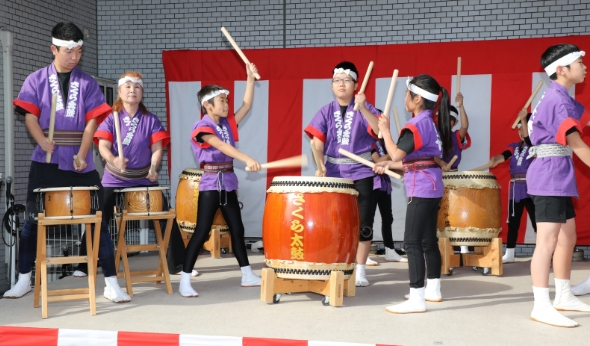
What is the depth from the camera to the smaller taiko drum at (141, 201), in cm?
381.2
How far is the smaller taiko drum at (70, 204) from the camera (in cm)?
333.6
